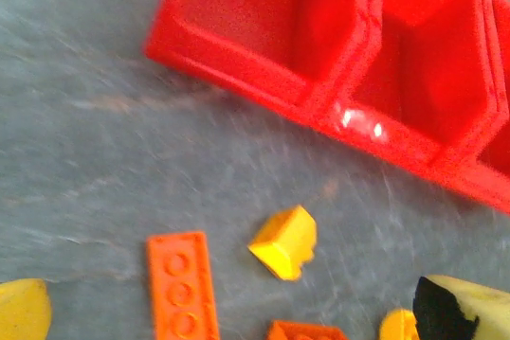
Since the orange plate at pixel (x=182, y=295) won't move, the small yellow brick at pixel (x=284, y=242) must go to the left in the image to meet it.
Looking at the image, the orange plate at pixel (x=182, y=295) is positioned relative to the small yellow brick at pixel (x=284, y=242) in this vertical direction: down.
